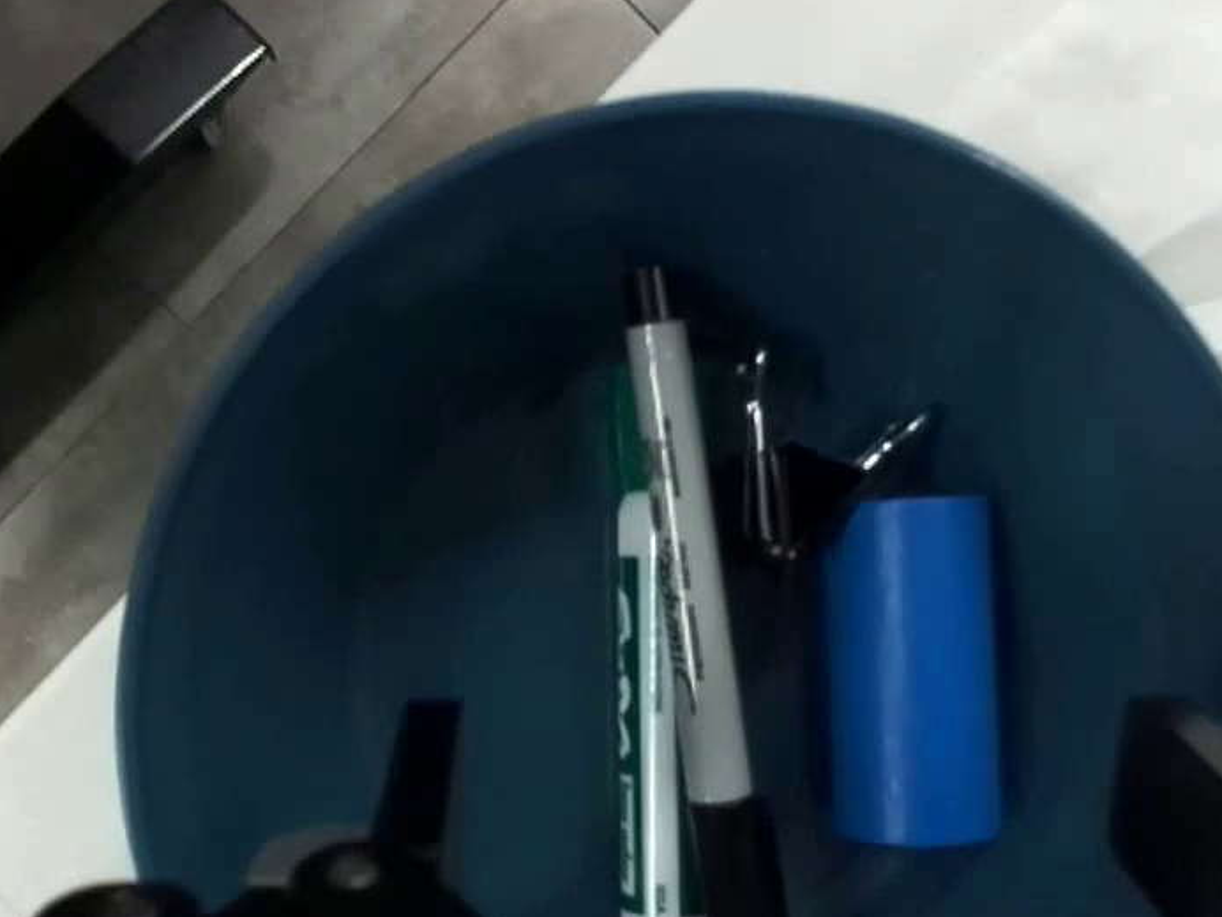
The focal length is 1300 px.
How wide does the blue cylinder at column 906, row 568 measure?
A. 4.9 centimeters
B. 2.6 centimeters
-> B
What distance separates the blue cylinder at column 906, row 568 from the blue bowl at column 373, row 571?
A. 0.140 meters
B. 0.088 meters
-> B
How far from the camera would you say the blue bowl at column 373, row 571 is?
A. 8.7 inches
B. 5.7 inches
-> A
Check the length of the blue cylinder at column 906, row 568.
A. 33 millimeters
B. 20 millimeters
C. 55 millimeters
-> C
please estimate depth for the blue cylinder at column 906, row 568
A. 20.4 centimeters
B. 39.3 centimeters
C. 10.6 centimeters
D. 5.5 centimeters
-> A
